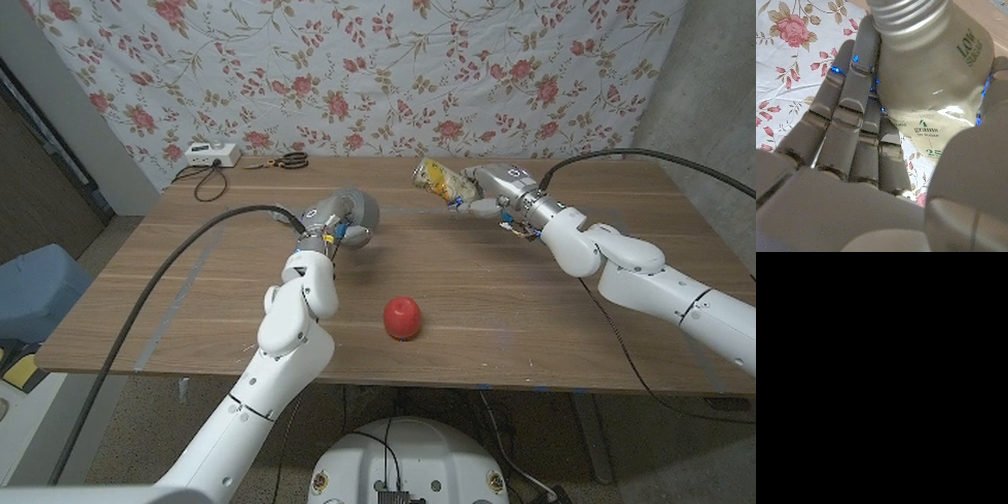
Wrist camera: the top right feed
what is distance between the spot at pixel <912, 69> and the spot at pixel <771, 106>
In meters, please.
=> 0.410 meters
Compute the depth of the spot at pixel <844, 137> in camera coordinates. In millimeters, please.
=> 105 millimeters
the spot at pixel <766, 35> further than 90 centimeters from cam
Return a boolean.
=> false
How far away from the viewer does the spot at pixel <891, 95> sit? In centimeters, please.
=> 12.3 centimeters
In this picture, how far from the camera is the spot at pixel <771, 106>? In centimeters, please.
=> 44.6 centimeters
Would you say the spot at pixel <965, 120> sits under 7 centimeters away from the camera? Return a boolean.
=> false
